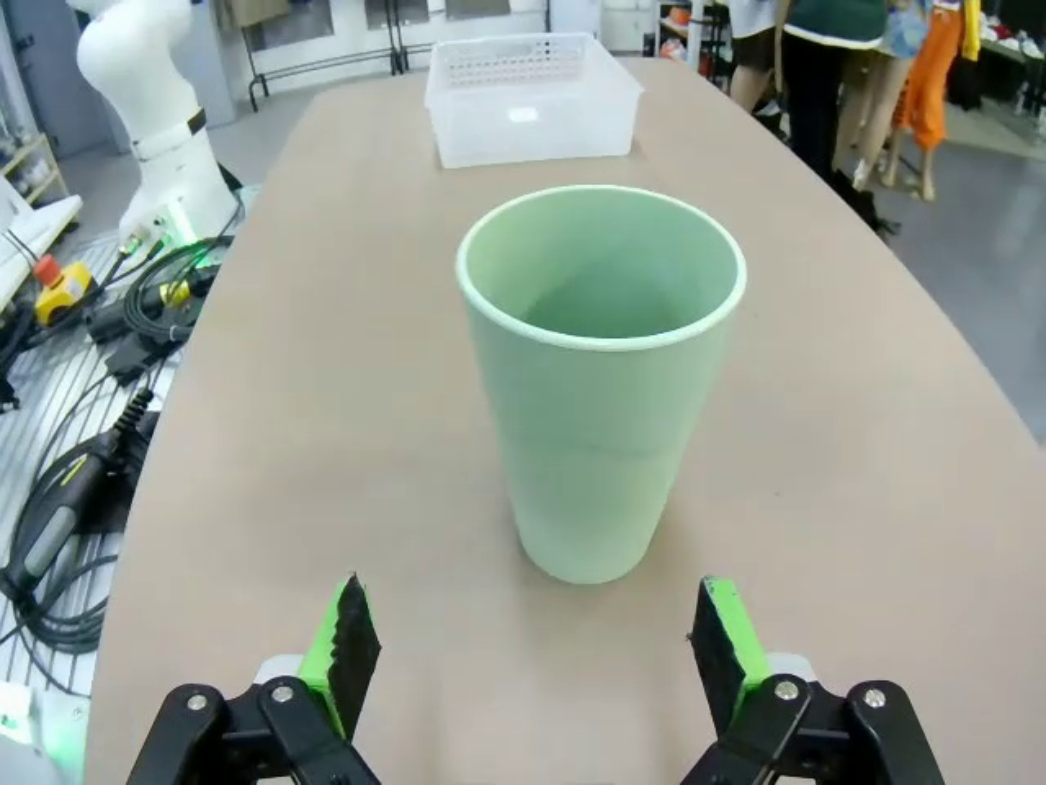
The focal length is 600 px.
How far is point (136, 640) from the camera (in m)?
0.247
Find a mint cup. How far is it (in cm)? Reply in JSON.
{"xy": [605, 290], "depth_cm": 22.4}
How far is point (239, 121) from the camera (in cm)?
308.6
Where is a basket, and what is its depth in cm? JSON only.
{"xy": [481, 110], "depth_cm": 50.9}
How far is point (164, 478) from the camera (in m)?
0.318
